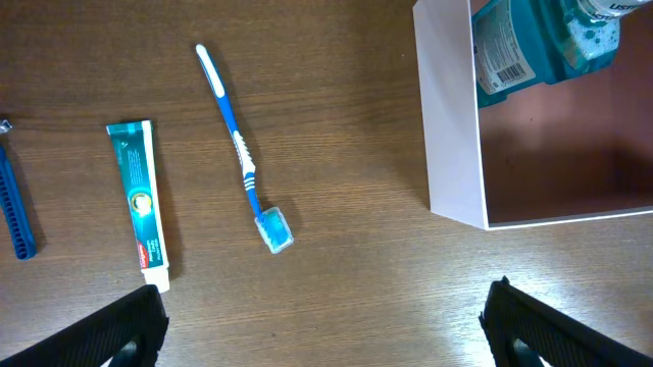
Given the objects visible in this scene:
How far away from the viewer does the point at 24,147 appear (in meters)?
0.277

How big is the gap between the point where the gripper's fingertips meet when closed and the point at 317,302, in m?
0.223

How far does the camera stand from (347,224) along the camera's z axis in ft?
0.997

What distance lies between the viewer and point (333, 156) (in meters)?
0.300

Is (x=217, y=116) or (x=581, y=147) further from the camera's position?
(x=581, y=147)

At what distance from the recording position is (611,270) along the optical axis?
0.328 metres

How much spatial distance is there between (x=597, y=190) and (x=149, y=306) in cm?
38.8

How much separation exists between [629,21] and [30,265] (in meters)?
0.592

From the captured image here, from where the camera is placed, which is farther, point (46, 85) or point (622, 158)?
point (622, 158)

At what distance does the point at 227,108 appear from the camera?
28.1 cm

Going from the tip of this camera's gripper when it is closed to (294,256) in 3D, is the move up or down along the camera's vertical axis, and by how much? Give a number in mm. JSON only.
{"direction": "down", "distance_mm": 32}

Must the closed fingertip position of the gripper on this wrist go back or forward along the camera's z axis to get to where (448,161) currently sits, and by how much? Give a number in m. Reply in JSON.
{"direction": "forward", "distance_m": 0.167}

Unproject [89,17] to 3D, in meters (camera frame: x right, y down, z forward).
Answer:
(-0.201, -0.141, 0.278)

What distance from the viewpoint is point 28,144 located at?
0.911ft

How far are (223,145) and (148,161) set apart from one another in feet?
0.206

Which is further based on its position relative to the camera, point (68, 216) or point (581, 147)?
point (581, 147)

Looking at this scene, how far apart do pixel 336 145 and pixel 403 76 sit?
0.289 ft

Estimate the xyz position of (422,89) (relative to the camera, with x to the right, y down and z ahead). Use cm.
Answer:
(8.6, -8.5, 29.7)

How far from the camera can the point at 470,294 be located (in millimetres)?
317

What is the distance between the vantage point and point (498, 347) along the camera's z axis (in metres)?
0.089

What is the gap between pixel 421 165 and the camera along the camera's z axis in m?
0.307

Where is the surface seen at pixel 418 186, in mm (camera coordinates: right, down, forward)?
(85, 2, 308)

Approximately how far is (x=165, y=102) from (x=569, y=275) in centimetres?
41.5

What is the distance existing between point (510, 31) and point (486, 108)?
0.108m

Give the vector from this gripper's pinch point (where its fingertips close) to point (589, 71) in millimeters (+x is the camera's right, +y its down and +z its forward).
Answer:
(148, -97, 88)
